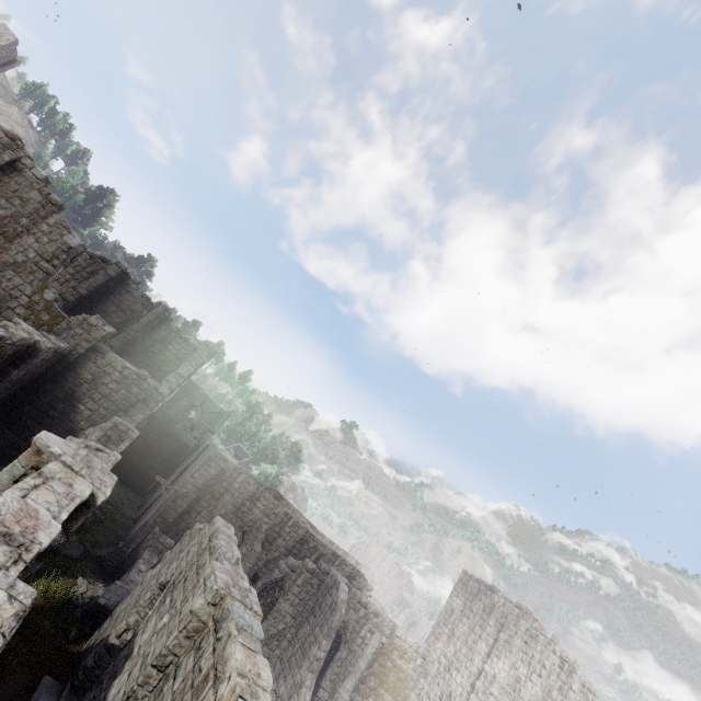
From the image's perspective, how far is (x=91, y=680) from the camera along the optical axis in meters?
10.6

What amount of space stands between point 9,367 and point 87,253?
695 inches

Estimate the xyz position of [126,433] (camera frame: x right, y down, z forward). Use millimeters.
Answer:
(-10150, 3747, 15883)

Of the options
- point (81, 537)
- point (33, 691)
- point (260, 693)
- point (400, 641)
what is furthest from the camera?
point (400, 641)

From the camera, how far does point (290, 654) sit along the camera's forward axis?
19766 millimetres

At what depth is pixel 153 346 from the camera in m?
28.9

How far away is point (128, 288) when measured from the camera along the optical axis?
28.5 meters

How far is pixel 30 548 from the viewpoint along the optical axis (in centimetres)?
383

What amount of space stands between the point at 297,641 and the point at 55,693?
13.2m

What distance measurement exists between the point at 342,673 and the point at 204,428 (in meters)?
24.1

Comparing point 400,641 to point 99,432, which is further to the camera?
point 400,641

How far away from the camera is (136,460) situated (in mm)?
33656

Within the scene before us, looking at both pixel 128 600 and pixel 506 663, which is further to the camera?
pixel 506 663

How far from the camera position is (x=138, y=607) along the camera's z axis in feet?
37.6

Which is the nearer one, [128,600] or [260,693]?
[260,693]

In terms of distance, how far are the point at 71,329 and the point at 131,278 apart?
1124 cm

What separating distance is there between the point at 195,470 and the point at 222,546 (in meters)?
14.9

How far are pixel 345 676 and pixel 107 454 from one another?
20887 mm

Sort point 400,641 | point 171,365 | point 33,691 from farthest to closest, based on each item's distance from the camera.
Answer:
point 171,365
point 400,641
point 33,691

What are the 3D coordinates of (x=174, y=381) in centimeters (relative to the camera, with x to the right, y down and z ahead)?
(-1138, 202, 2269)

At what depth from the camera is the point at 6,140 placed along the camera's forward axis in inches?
724

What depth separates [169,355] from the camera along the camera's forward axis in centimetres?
2933

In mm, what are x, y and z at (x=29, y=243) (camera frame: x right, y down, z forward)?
(-16982, -5641, 18516)
